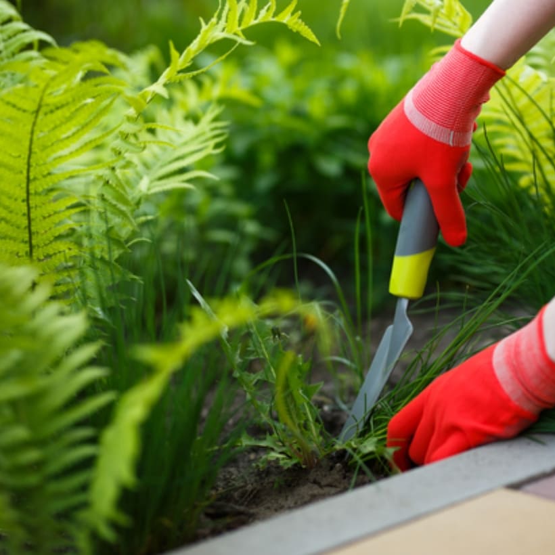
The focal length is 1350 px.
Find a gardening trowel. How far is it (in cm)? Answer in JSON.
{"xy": [405, 290], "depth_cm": 114.7}
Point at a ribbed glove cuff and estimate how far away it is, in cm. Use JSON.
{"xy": [451, 96], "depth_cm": 114.9}
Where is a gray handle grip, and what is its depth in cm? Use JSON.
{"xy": [414, 243], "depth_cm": 115.3}
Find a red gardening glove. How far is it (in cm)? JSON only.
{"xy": [434, 139], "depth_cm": 114.9}
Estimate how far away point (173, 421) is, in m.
0.98
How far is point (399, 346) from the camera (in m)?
1.14
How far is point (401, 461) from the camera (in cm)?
112.0
